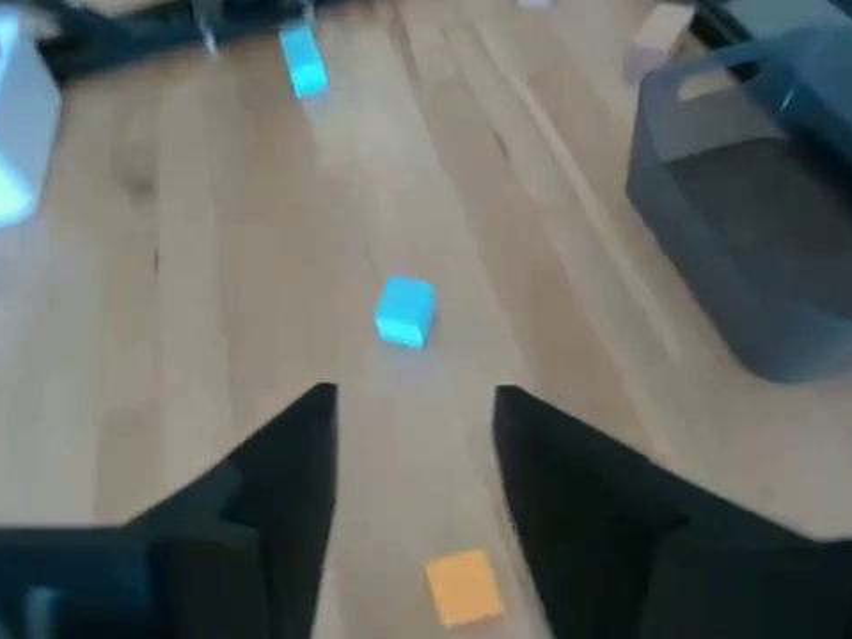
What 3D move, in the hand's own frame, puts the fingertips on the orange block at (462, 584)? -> 4.1 centimetres to the right / 16.3 centimetres down / 12.0 centimetres forward
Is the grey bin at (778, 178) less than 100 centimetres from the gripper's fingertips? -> yes
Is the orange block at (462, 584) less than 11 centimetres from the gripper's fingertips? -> no
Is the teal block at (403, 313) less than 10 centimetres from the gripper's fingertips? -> no
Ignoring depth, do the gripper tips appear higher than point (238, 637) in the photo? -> yes
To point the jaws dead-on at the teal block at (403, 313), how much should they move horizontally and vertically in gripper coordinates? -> 1.8 centimetres to the right / 6.6 centimetres down
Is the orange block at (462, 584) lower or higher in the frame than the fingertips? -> lower
